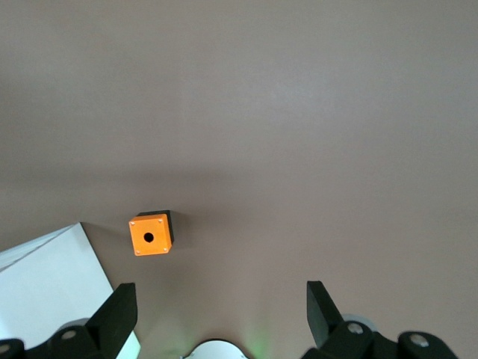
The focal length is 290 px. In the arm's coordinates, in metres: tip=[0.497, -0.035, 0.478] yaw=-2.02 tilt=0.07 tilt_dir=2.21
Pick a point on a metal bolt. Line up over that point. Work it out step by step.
Metal bolt: at (417, 339)
Going straight down, the gripper lands at: (240, 169)
Gap right in the image ~ 0.071 m
Gap up in the image ~ 0.019 m (as if seen from straight overhead; perspective puts the point's pixel below the landing spot)
Image right, in the arm's axes = (cos(yaw), sin(yaw)) = (cos(-2.02), sin(-2.02)) = (-0.434, -0.901)
Image up, in the arm's axes = (-sin(yaw), cos(yaw)) = (0.901, -0.434)
Move = gap right * image right + gap up * image up = 0.071 * (-0.434, -0.901) + 0.019 * (0.901, -0.434) = (-0.014, -0.072) m
Goal = tip + move = (0.497, -0.035) + (-0.014, -0.072) = (0.483, -0.107) m
Distance to move = sqrt((-0.014)**2 + (-0.072)**2) = 0.073 m
Lined up already (within 0.02 m)? 0.073 >= 0.02, so no
